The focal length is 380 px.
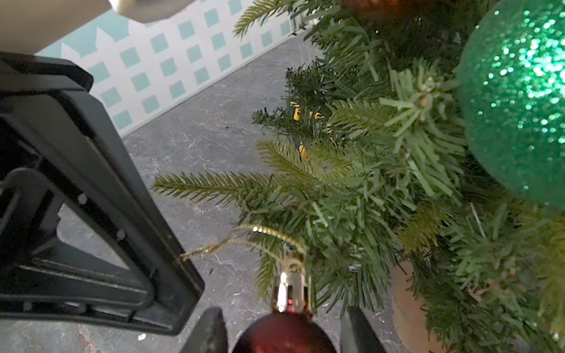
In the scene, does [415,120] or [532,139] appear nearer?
[532,139]

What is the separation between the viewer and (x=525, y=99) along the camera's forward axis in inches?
3.28

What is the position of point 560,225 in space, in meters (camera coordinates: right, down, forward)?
(0.105, 0.016, 0.148)

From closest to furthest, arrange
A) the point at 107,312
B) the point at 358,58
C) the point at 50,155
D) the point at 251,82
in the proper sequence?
the point at 50,155 → the point at 107,312 → the point at 358,58 → the point at 251,82

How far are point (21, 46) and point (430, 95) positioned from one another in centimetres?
13.4

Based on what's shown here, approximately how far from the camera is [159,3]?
0.12m

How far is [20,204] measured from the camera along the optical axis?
0.410ft

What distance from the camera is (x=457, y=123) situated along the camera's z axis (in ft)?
0.34

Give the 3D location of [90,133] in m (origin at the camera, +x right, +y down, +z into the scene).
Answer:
(-0.063, -0.014, 0.126)

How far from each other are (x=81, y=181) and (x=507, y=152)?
117 millimetres

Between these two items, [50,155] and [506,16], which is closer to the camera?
[506,16]

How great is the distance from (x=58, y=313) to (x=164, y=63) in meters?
0.68

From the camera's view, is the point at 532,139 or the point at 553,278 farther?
the point at 553,278

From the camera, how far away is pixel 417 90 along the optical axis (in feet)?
0.33

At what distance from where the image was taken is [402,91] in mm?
116

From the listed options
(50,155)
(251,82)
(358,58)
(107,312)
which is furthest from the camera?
(251,82)

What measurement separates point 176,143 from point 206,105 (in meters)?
0.10

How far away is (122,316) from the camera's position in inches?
5.36

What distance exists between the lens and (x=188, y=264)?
137 millimetres

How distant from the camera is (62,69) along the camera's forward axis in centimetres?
14.6

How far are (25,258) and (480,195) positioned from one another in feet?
0.54

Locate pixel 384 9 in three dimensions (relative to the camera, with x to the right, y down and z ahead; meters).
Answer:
(0.033, -0.051, 0.117)

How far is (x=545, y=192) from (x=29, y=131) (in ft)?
0.45
